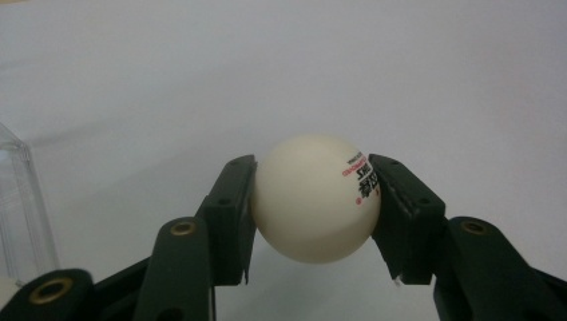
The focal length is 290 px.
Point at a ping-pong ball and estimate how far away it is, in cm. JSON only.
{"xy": [316, 194], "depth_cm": 6.9}
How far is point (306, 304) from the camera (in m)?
0.147
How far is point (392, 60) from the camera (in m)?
0.250
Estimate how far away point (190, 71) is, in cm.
20.5
